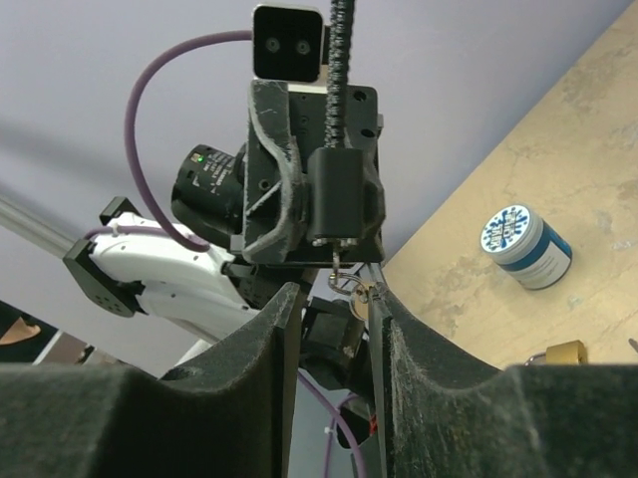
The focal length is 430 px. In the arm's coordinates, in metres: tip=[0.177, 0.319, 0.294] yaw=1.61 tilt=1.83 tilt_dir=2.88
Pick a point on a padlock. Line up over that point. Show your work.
Padlock: at (567, 354)
Where the gripper would land: below the image
Gap right in the image ≈ -0.002 m
Gap up in the image ≈ 0.157 m
Image right, in the arm's axes = (cos(yaw), sin(yaw)) = (cos(1.61), sin(1.61)) = (-0.039, 0.999)
Image up, in the arm's axes = (-sin(yaw), cos(yaw)) = (-0.999, -0.039)
Move = gap right * image right + gap up * image up = -0.002 * (-0.039, 0.999) + 0.157 * (-0.999, -0.039) = (-0.157, -0.008) m
New position = tip + move = (0.177, 0.319) + (-0.157, -0.008) = (0.020, 0.311) m
Length of the move = sqrt((-0.157)^2 + (-0.008)^2) = 0.157 m
Lined up before the move (within 0.02 m)? 0.157 >= 0.02, so no
